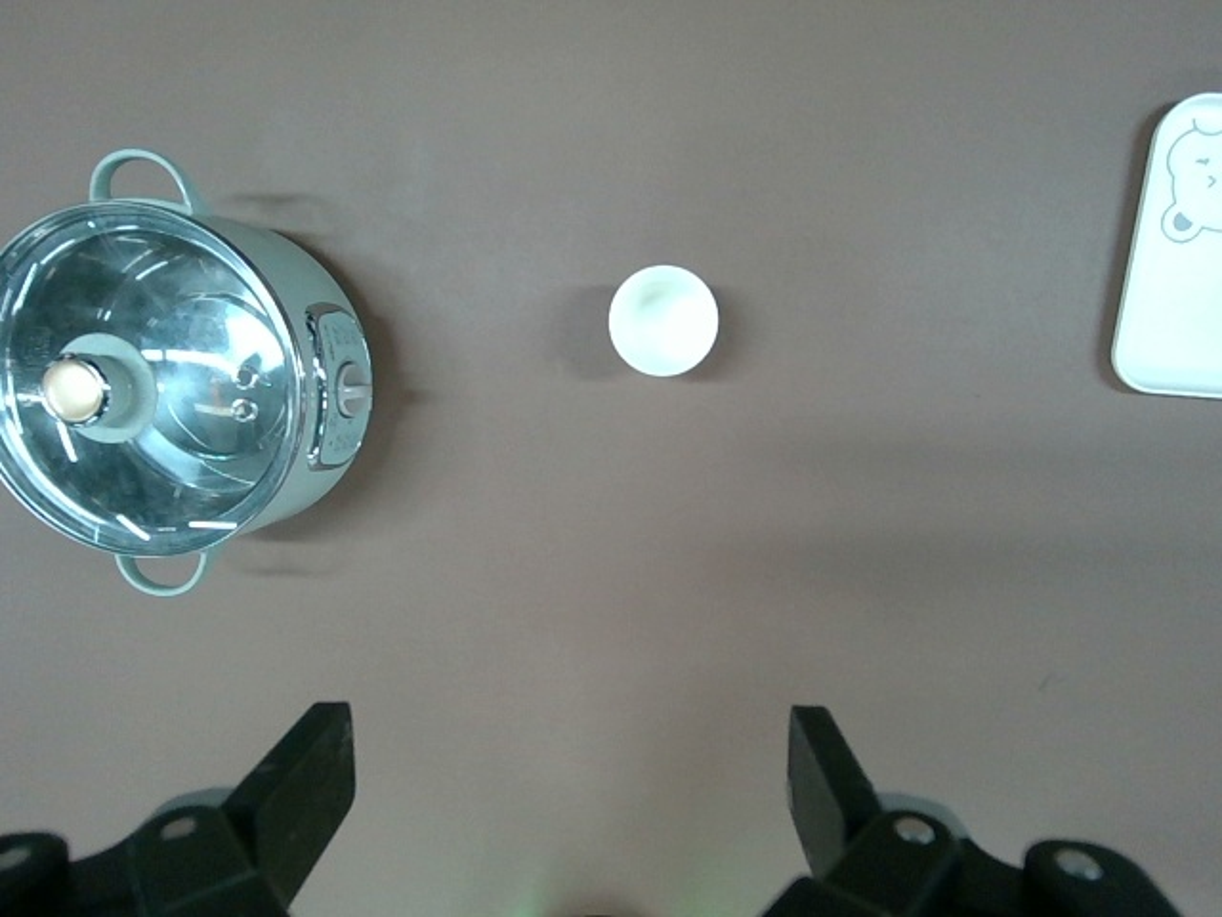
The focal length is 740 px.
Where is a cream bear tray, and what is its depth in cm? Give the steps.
Location: (1175, 247)
Edges: (1166, 113), (1166, 394)
Size in pixels = 394 - 113 = 281 px
Physical size: about 21.1 cm
Distance = focal length * physical size / size in pixels = 740 * 21.1 / 281 = 55.6 cm
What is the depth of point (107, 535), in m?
0.523
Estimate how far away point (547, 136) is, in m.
0.587
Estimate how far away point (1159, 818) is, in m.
0.646
